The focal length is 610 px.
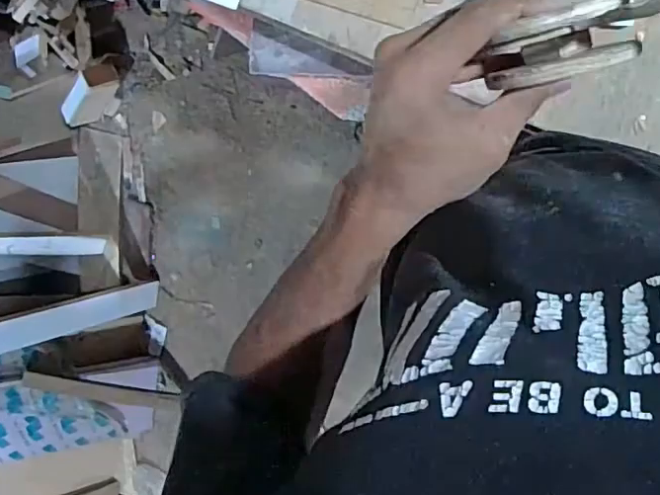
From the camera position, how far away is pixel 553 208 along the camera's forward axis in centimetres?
35.5

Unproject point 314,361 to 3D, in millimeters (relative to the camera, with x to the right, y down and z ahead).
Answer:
(-12, 71, 385)

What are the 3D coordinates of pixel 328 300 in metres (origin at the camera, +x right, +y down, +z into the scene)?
(-0.001, 0.031, 0.358)

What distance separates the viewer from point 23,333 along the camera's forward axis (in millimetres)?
1599

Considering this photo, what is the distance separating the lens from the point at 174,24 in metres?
1.50

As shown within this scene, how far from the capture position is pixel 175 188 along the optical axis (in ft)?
5.46

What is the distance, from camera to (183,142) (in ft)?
5.31

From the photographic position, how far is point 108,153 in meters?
1.67

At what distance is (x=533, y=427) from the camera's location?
0.21 metres

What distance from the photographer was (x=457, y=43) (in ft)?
0.88

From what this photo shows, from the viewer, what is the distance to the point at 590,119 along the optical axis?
0.64m
